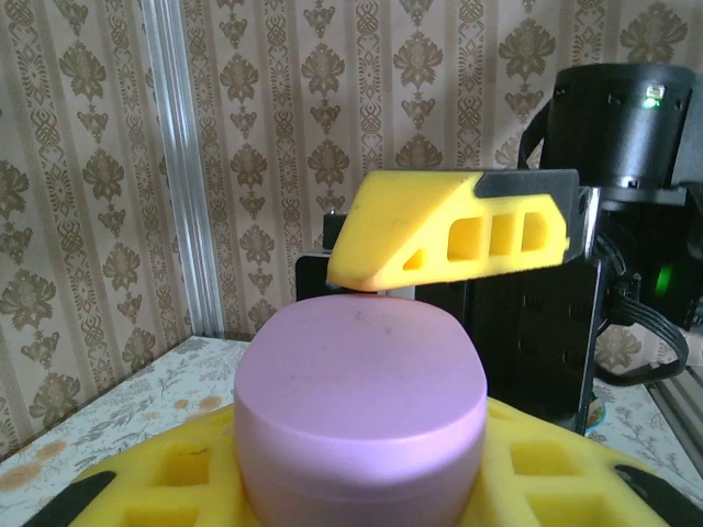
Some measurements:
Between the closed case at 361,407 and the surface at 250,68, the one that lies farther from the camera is the surface at 250,68.
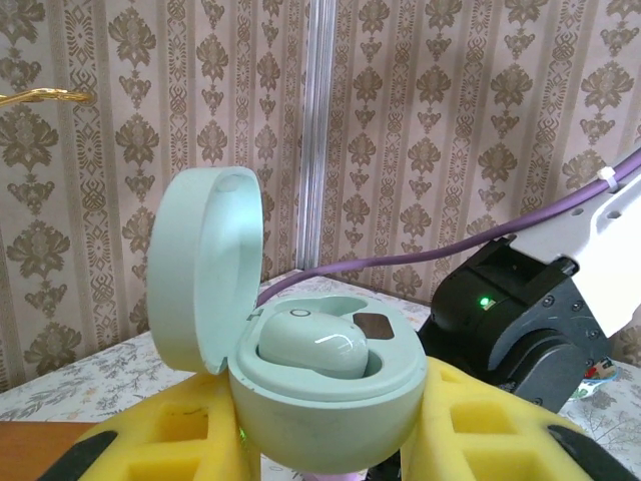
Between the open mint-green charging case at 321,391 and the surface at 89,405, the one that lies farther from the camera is the surface at 89,405.
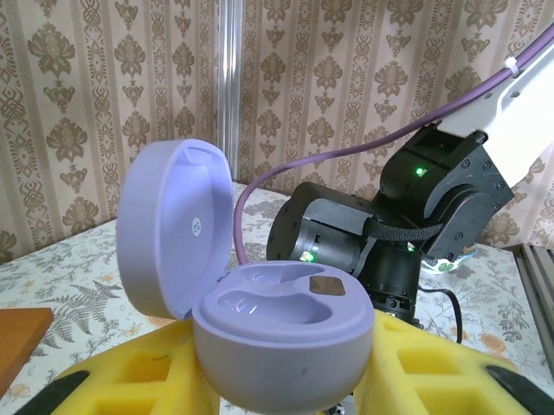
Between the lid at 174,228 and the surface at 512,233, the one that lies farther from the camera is the surface at 512,233.
